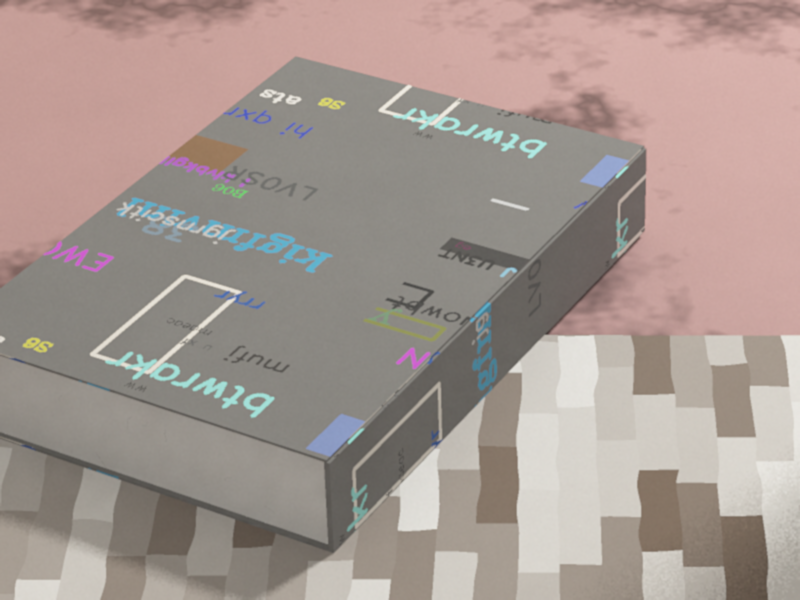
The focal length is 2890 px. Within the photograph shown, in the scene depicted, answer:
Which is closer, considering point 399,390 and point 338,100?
point 399,390

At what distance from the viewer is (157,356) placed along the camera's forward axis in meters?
0.94

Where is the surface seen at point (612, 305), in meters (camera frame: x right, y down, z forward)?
(0.075, 0.002, 1.022)

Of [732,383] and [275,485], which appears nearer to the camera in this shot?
[275,485]

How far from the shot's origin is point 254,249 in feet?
3.24

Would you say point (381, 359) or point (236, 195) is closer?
point (381, 359)

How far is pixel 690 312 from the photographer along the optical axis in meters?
1.02

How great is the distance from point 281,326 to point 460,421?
0.224 ft

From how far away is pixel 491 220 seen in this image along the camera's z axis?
3.282 ft

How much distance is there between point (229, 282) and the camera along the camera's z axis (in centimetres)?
97.1

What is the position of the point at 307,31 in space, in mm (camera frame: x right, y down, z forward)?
(-39, -112, 1205)

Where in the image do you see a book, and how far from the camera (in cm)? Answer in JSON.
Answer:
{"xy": [310, 295], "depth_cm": 96.3}

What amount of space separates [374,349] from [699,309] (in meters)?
0.14

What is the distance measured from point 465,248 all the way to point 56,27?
0.30 meters

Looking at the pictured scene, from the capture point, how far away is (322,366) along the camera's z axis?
92.8cm

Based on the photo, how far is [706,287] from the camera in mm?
1031

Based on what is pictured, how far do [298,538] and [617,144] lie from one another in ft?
0.71

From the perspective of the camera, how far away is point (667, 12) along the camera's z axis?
3.970ft
